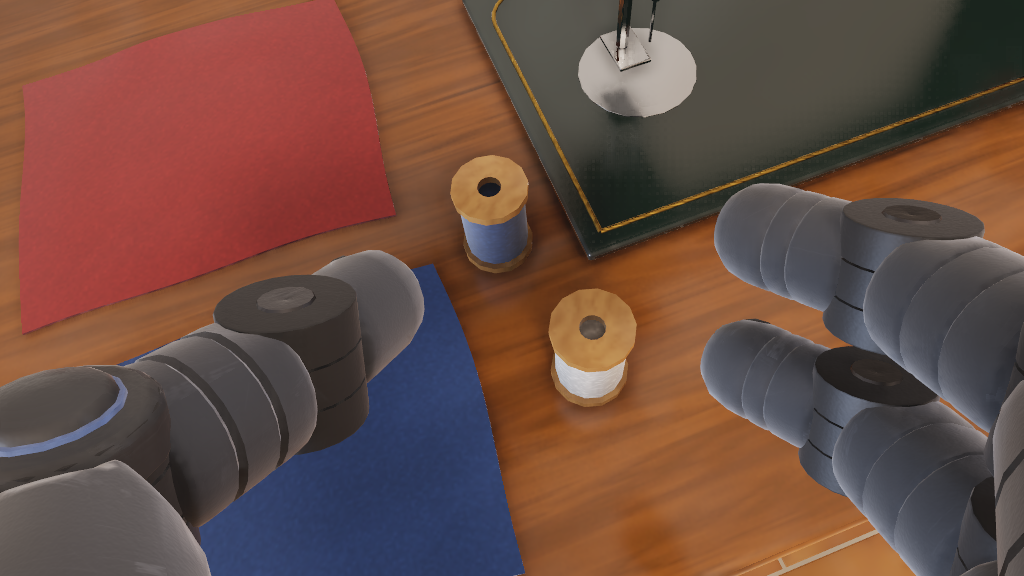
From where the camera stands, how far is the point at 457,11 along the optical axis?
402 mm

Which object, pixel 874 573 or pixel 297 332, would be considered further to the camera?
pixel 874 573

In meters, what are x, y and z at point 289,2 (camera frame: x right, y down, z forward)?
(-0.128, -0.165, 0.414)

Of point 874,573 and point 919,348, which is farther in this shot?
point 874,573

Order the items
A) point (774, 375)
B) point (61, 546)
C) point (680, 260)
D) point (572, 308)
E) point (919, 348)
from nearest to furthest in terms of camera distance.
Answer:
point (61, 546)
point (919, 348)
point (774, 375)
point (572, 308)
point (680, 260)

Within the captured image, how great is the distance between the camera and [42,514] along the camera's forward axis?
73mm

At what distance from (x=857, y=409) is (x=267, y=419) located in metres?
0.099

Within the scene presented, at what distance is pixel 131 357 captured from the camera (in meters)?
0.319

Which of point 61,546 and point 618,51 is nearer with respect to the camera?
point 61,546

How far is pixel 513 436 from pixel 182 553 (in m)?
0.219

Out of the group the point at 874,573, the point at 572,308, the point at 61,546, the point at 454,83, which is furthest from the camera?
the point at 874,573

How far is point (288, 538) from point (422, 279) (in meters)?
0.120

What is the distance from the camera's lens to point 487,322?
314mm

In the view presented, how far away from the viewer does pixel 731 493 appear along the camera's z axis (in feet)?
0.902

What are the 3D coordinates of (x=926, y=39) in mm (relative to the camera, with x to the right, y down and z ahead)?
(209, -125, 362)

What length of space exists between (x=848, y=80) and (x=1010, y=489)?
33.0cm

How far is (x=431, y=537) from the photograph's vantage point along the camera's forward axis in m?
0.273

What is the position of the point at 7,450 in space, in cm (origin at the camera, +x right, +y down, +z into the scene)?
(-5.9, 1.9, 8.4)

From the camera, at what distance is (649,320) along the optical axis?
31.0 centimetres

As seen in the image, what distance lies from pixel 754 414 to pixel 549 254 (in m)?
0.189

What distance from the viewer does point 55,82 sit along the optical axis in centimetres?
39.6

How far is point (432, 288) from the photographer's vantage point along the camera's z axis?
1.056 feet

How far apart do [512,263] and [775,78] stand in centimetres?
16.4
